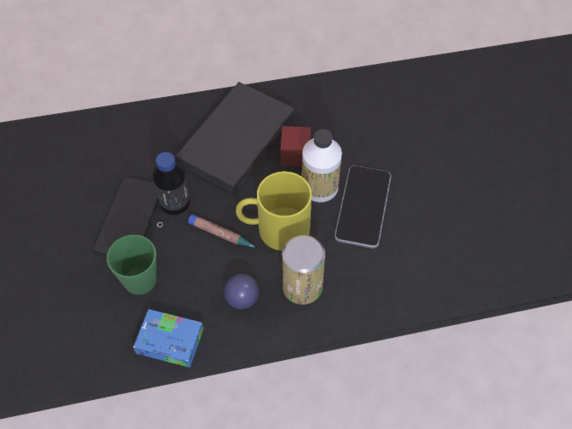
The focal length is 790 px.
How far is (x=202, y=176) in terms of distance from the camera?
4.681ft

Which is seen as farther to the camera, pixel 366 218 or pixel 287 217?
pixel 366 218

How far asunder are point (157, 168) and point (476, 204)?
22.06 inches

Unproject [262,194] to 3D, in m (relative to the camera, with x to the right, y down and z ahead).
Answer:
(-0.039, -0.033, 1.317)

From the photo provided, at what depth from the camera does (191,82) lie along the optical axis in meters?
2.501

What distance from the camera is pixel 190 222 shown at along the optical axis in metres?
1.367

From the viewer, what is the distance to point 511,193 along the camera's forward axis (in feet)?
4.627

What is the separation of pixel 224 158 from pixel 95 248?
0.272m

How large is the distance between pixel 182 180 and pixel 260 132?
20.2cm

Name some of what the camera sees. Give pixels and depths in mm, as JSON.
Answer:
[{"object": "ball", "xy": [241, 291], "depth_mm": 1251}, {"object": "phone", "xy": [363, 207], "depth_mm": 1386}, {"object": "bottle", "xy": [322, 165], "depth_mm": 1310}, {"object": "cup", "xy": [133, 263], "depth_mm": 1321}]

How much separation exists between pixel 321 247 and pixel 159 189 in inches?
11.89

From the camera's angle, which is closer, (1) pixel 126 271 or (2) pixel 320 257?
(2) pixel 320 257

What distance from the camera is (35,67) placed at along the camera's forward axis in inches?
99.72

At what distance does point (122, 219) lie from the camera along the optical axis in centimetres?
137.4

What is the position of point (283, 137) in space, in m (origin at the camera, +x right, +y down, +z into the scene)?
(-0.005, -0.138, 1.412)

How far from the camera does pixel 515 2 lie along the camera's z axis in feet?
8.827

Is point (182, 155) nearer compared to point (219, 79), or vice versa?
point (182, 155)

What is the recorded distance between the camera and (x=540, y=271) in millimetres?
1328
